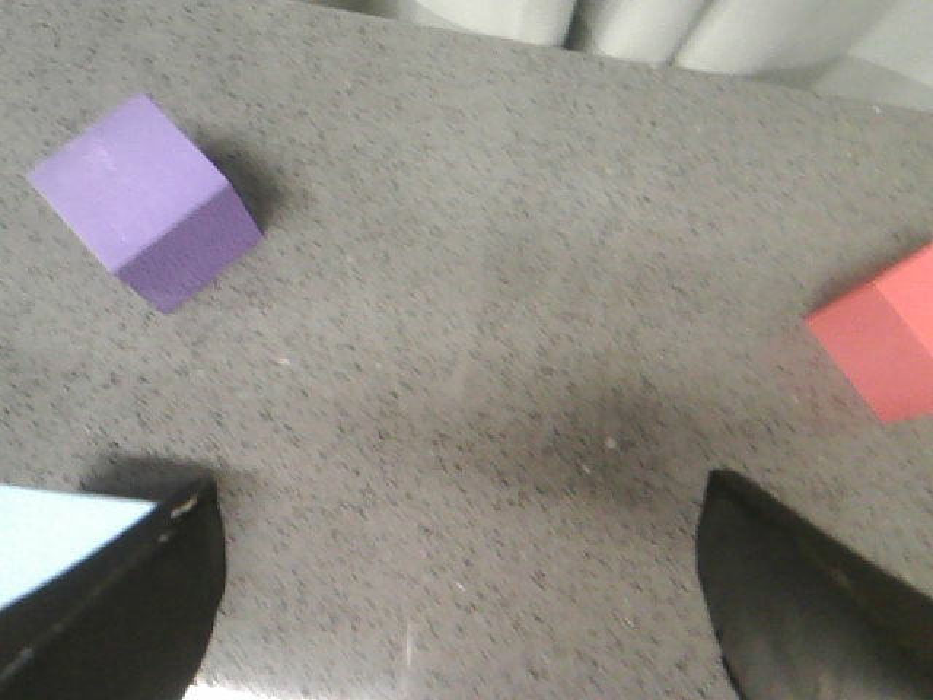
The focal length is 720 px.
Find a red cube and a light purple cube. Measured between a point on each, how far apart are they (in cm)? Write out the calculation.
Red cube: at (876, 331), depth ≈ 31.5 cm
Light purple cube: at (134, 188), depth ≈ 29.6 cm
Gap across the image ≈ 32.0 cm
Depth gap = 31.5 - 29.6 = 1.9 cm
Distance = √(gap across the image² + depth gap²) = √(32.0² + 1.9²) = 32.1 cm
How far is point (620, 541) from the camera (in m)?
0.33
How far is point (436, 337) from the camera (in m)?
0.35
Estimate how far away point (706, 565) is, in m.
0.11
